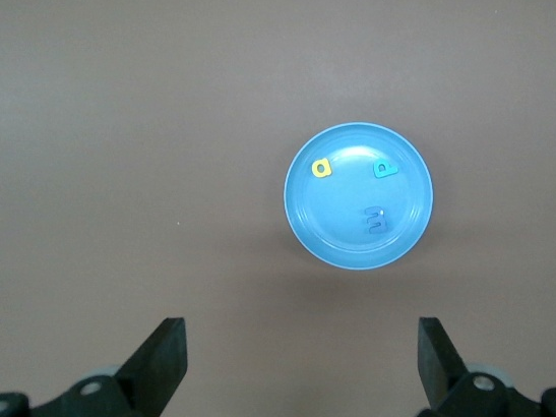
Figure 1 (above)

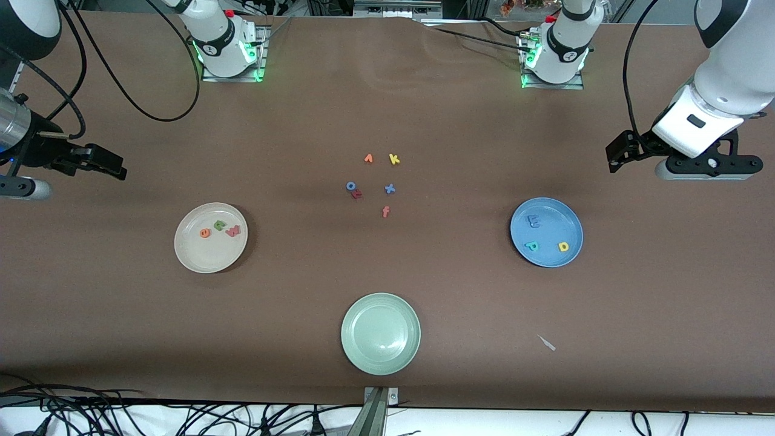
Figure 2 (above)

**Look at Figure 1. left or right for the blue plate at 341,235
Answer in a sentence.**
Relative to the gripper, the blue plate at 341,235 is on the right.

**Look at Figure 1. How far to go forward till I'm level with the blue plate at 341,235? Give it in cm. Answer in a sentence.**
The forward distance from the fingertips along the gripper's pointing direction to the blue plate at 341,235 is 37.9 centimetres.

